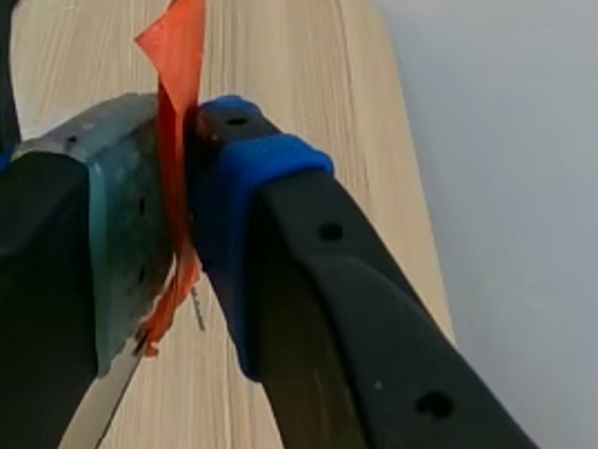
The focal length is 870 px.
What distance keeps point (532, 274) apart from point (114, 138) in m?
0.980

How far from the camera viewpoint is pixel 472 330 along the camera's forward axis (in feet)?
3.642

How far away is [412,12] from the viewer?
37.81 inches

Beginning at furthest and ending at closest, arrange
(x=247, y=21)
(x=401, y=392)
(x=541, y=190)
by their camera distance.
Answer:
1. (x=541, y=190)
2. (x=247, y=21)
3. (x=401, y=392)

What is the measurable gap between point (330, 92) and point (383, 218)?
5.43 inches

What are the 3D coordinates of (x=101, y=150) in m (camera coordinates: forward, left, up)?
(0.104, 0.024, 0.009)

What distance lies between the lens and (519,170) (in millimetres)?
990

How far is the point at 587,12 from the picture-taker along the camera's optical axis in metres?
0.881

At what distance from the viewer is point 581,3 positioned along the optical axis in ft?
2.886

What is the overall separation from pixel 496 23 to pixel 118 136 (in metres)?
0.877

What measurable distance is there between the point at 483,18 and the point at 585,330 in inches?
15.09

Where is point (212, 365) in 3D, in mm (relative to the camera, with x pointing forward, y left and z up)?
(534, 52, -83)

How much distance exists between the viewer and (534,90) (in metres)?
0.942

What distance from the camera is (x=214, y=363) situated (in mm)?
536

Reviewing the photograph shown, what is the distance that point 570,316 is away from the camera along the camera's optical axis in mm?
1043

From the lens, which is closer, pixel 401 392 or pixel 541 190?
pixel 401 392
